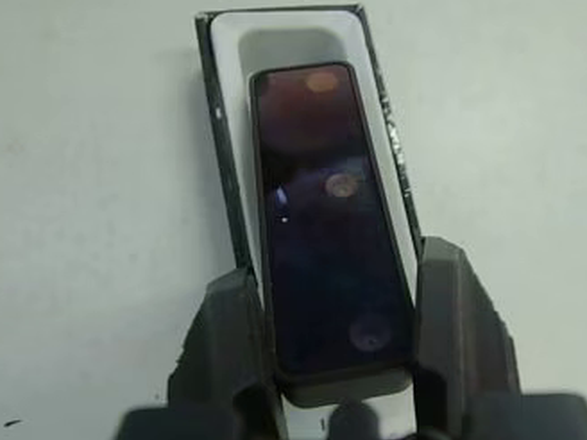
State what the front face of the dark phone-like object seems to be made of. It seems to be made of glossy glass or plastic.
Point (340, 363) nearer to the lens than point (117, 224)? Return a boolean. true
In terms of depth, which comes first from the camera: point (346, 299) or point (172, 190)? point (346, 299)
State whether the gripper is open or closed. Open, with its fingers apart
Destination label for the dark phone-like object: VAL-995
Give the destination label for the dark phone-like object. VAL-995
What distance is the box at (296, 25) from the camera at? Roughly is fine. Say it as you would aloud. one hundred sixty millimetres
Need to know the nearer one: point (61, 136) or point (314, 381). point (314, 381)
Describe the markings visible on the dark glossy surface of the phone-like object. Roundish smudge-like spots
